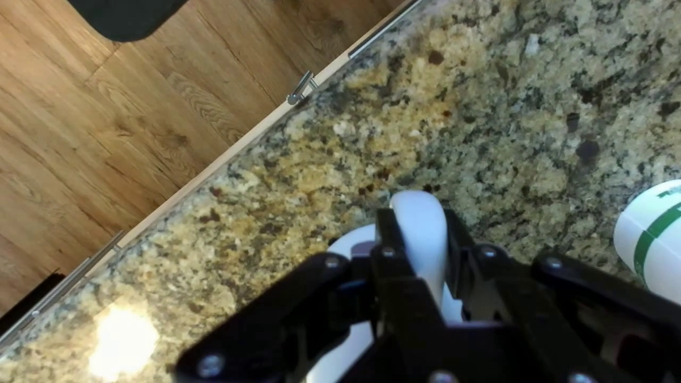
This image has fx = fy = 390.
Q: What's the depth of the surface at <560, 184> in this frame? No need to be exact.
A: 225 mm
Q: Compute the depth of the surface at <426, 22> in camera coordinates. No need to be exact.
A: 191 mm
Q: How far off is the surface at <93, 173> from whoever took this picture? No need to be exact.
A: 1122 mm
Q: Give the 3D distance separating the surface at <426, 22> and the surface at <449, 106>. No need to be exact.
A: 44 mm
Q: What is the distance between the camera and the surface at <44, 73>? No need to be exact.
A: 1007 mm
Q: What's the depth to the surface at <449, 106>? No need to be exact.
A: 207 mm
